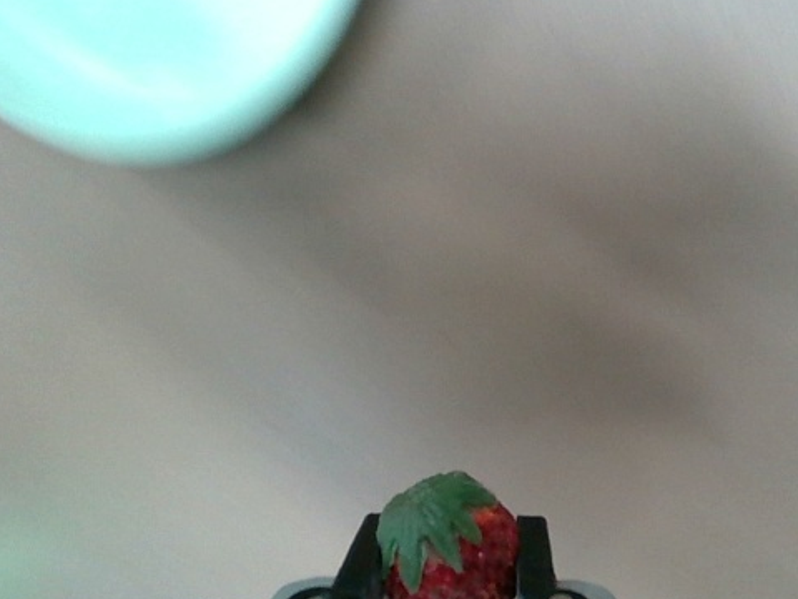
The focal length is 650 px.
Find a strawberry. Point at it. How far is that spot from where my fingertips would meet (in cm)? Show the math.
Where the fingertips would meet: at (453, 552), depth ≈ 16.4 cm
Strawberry: at (446, 533), depth ≈ 13.3 cm
Forward = object depth - fingertip depth = 13.3 - 16.4 = -3.1 cm
Right of the fingertips ≈ 0.0 cm
Down from the fingertips ≈ -1.6 cm
Distance = √(forward² + right² + down²) = √((-3.1)² + 0.0² + (-1.6)²) = 3.5 cm
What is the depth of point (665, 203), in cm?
19.4
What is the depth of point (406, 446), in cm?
25.5
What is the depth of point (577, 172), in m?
0.197
